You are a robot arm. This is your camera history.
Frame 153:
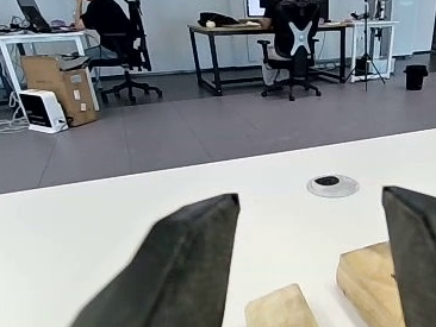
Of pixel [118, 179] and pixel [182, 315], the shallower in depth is pixel [182, 315].
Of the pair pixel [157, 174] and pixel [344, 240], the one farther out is pixel [157, 174].
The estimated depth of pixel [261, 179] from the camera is 41.6cm.
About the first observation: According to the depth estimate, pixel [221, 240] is 8.7cm from the camera.
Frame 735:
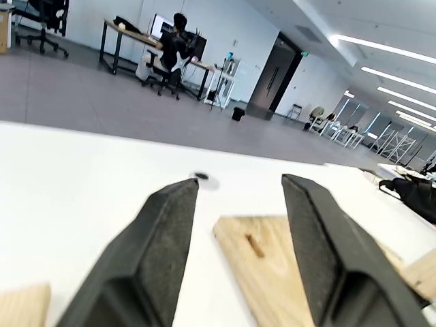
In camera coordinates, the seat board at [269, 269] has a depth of 23.7cm.
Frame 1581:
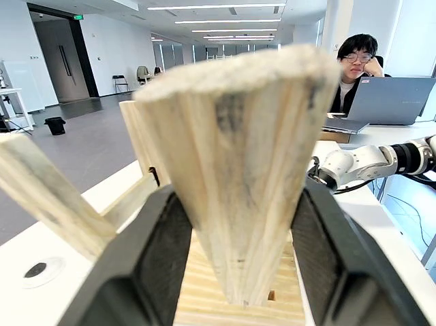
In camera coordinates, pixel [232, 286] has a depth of 11.5cm.
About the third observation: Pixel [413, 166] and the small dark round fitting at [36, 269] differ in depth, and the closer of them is the small dark round fitting at [36, 269].
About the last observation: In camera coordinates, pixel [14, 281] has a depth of 28.9cm.
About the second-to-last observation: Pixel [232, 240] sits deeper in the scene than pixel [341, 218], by 19.3cm.
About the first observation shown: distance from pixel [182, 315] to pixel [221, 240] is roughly 2.4cm
